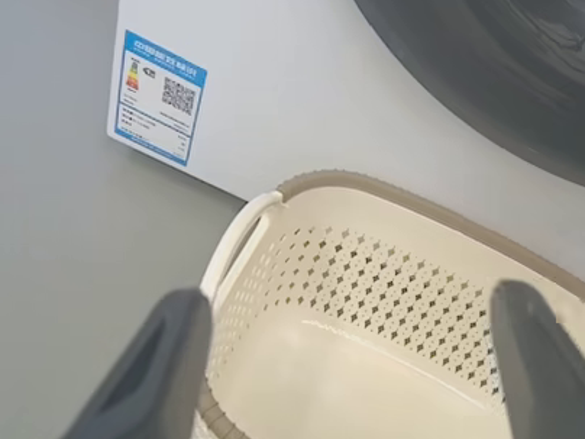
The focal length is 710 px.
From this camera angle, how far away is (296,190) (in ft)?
1.476

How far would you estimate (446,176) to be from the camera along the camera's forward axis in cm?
48.7

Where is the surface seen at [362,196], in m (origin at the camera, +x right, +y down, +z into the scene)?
(0.049, -0.015, 0.474)

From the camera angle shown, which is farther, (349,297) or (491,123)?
(349,297)

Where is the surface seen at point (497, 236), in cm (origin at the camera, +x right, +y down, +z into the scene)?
(14.2, 1.3, 47.3)

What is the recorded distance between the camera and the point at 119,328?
508 millimetres

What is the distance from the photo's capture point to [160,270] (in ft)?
1.784

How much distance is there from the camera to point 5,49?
0.624 metres

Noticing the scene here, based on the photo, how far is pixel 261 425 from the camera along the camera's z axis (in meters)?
0.493

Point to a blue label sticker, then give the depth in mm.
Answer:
(160, 97), 531 mm

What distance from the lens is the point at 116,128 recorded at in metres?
0.574

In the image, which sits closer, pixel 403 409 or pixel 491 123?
pixel 491 123

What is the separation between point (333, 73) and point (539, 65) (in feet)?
0.459

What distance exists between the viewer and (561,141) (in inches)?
15.28

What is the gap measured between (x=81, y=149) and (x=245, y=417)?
0.253 metres

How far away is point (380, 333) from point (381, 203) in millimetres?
125

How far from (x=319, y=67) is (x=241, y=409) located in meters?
0.237
